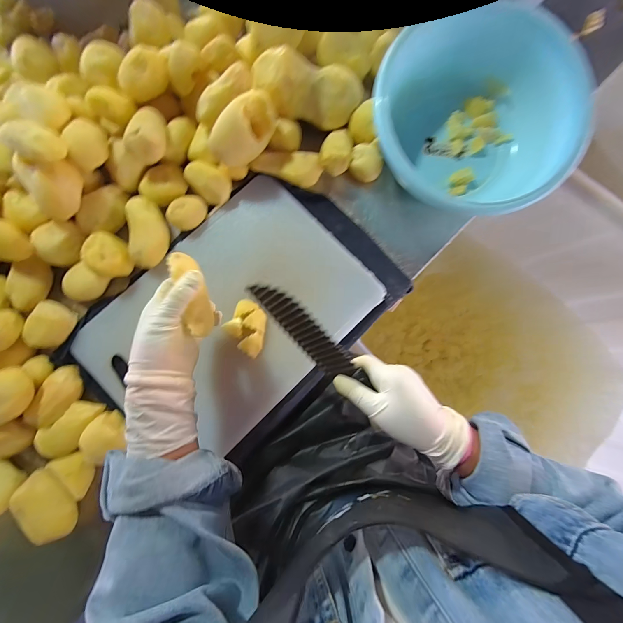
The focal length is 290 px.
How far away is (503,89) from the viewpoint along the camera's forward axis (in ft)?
1.464

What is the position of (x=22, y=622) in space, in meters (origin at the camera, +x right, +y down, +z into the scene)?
(-0.411, 0.442, 0.408)

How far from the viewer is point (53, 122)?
36.2 cm

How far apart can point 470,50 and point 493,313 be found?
28.73 inches

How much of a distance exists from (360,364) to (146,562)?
0.834ft

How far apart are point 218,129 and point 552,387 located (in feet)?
3.644

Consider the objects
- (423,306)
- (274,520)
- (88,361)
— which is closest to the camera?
(274,520)

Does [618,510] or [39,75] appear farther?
[39,75]

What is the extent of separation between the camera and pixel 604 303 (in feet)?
2.665

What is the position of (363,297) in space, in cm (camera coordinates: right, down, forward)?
(7.9, -2.1, 43.8)

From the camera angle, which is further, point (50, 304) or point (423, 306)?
point (423, 306)

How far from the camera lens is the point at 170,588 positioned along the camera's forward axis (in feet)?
0.795

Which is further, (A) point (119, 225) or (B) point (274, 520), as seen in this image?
(A) point (119, 225)

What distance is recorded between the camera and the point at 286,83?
0.386m

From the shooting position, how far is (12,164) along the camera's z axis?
377 millimetres

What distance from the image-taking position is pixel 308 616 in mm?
188

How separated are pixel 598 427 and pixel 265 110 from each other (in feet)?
3.979

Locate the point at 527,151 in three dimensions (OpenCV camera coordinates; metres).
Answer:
(0.328, -0.243, 0.436)

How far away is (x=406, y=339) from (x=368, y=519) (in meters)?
0.832

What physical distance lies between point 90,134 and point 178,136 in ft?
0.355

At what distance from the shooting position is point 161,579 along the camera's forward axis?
0.241 m

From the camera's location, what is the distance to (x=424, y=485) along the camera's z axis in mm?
391

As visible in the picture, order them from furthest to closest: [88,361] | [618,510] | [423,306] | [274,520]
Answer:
[423,306] > [88,361] > [274,520] > [618,510]
